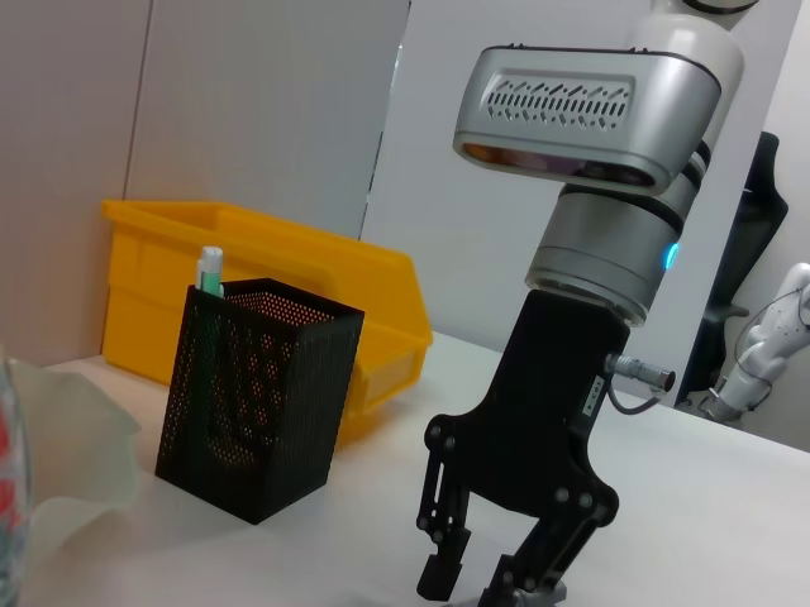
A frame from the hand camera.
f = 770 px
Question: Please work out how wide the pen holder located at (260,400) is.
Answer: About 9.7 centimeters.

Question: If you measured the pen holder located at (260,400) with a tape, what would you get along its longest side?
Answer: I'd guess 13.7 centimeters.

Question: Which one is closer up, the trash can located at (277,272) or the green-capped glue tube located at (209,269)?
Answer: Should be the green-capped glue tube.

